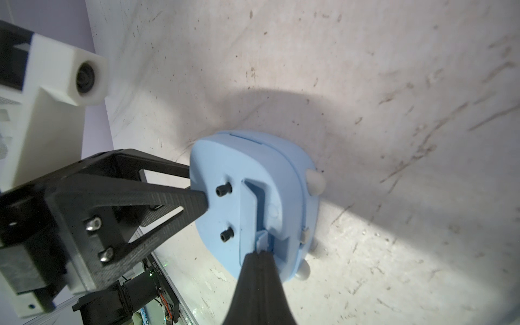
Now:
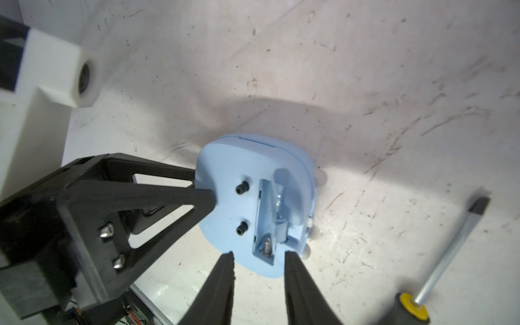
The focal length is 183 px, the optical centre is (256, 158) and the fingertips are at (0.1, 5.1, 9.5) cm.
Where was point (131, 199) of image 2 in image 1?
[116, 195]
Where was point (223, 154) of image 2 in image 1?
[209, 152]
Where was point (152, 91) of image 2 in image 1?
[170, 90]
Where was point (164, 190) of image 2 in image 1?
[150, 189]
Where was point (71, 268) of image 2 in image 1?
[62, 255]
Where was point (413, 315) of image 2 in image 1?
out of view
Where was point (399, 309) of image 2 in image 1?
out of view
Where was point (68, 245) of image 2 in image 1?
[58, 234]
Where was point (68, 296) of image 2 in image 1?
[61, 281]
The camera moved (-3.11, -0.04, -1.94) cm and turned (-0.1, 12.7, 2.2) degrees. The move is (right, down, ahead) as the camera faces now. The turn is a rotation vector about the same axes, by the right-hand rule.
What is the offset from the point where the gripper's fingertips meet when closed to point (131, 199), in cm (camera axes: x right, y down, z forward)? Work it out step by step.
Same point in image 1: (116, 195)
Lens distortion: small
Corrected for the turn = (116, 195) rotated by (0.1, -12.7, -2.2) degrees = (39, 211)
Shift in x = 39 - 131 = -92 px
Pixels from centre = 39 - 256 = -217 px
Depth = (focal length · move right - pixels from centre · move ahead) / shift = (183 · (-3.11) - (-217) · (-1.94)) / (-92) = (-569.13 - 420.98) / (-92) = -990.11 / (-92) = 10.8 cm
Right of the camera ≈ -7.4 cm
Down from the camera ≈ 2.2 cm
Offset = (right, down, depth) - fingertips = (-7.4, 2.2, 10.8) - (0.1, 5.1, 9.5) = (-7.5, -2.9, 1.3) cm
Between the fingers? no
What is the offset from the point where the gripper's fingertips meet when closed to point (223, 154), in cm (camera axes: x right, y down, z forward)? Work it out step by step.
Same point in image 1: (209, 152)
Lens distortion: small
Corrected for the turn = (209, 152) rotated by (0.1, -12.7, -2.2) degrees = (162, 154)
Shift in x = 162 - 223 = -61 px
Pixels from centre = 162 - 256 = -94 px
Depth = (focal length · move right - pixels from centre · move ahead) / shift = (183 · (-3.11) - (-94) · (-1.94)) / (-61) = (-569.13 - 182.36) / (-61) = -751.49 / (-61) = 12.3 cm
Right of the camera = (x - centre x) · depth / focal length = (223 - 256) · 12.3 / 183 = -2.2 cm
Down from the camera = (y - centre y) · depth / focal length = (154 - 158) · 12.3 / 183 = -0.3 cm
Offset = (right, down, depth) - fingertips = (-2.2, -0.3, 12.3) - (0.1, 5.1, 9.5) = (-2.3, -5.4, 2.8) cm
Between the fingers? no
